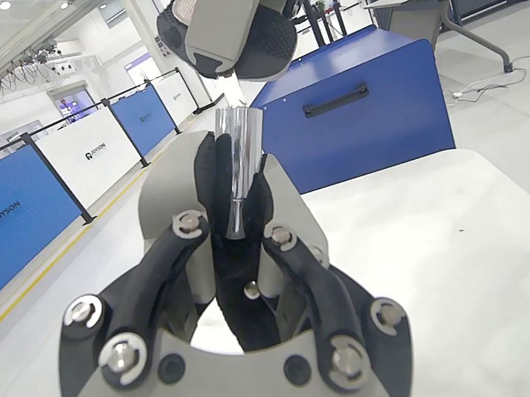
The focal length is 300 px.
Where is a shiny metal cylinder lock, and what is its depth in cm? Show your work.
Location: (240, 134)
Opposite edges: (238, 106), (238, 238)
Span in the image = 238 - 106 = 132 px
Actual span ~ 5.1 cm
Depth = focal length * actual span / span in the image = 300 * 5.1 / 132 = 11.6 cm
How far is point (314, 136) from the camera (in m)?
0.694
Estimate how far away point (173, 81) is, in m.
6.181
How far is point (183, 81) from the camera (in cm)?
654.5
